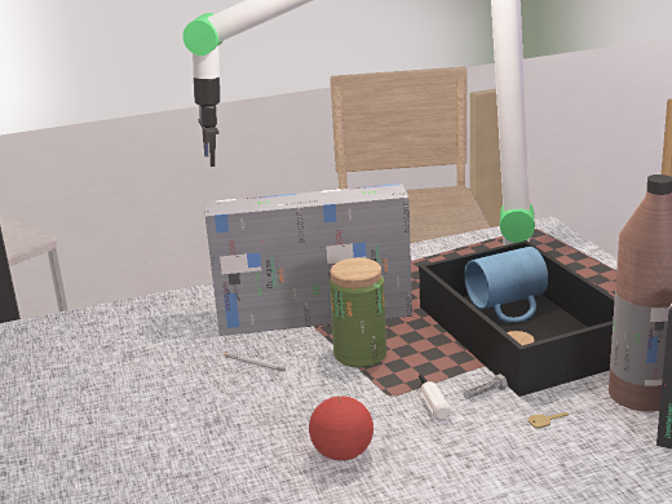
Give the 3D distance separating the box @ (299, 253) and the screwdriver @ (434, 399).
0.34 m
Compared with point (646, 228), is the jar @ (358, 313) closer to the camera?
Nope
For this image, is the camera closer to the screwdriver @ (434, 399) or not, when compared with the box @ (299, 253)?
Yep
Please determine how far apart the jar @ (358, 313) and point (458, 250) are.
0.45 m
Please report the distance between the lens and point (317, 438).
1.21 m
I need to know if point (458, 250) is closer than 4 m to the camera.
Yep
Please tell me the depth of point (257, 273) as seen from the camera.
1.51 m
